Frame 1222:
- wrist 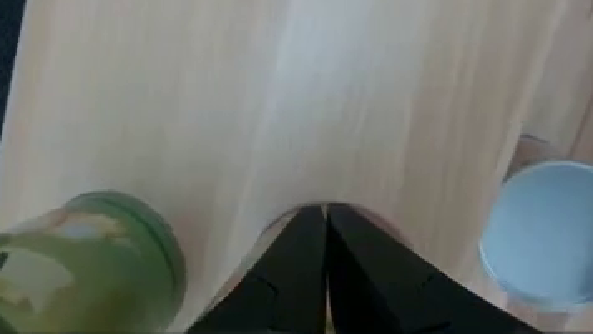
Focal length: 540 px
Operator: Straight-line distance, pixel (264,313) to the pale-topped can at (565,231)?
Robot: 210 mm
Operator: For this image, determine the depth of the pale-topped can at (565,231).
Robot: 237 mm
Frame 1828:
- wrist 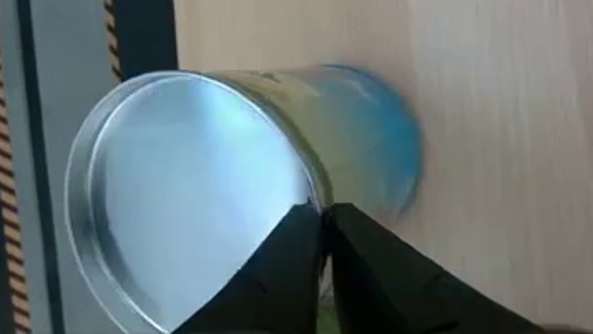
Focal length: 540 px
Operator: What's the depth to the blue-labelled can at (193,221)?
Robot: 128 mm
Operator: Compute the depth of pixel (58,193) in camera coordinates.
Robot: 1715 mm
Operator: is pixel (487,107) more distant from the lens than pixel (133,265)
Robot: yes
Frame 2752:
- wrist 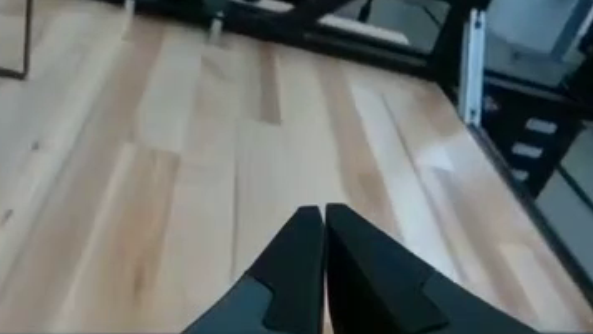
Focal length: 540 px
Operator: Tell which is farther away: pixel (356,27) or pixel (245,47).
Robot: pixel (356,27)
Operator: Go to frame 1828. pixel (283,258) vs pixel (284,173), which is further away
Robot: pixel (284,173)
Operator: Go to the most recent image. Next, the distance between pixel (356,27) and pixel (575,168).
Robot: 2335 mm
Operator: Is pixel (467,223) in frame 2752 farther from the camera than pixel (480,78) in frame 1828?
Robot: yes
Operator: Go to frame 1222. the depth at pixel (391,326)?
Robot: 66 mm
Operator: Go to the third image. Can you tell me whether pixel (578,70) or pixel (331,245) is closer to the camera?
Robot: pixel (331,245)
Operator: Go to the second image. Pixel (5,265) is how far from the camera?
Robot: 1892 mm
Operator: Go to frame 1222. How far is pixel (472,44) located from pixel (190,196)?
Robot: 118 mm
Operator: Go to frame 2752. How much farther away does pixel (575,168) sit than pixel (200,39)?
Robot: 2104 mm
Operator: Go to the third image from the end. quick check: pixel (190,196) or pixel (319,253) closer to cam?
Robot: pixel (319,253)
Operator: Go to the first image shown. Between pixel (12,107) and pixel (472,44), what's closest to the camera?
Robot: pixel (472,44)
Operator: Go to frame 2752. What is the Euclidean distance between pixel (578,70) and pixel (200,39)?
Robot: 524 mm
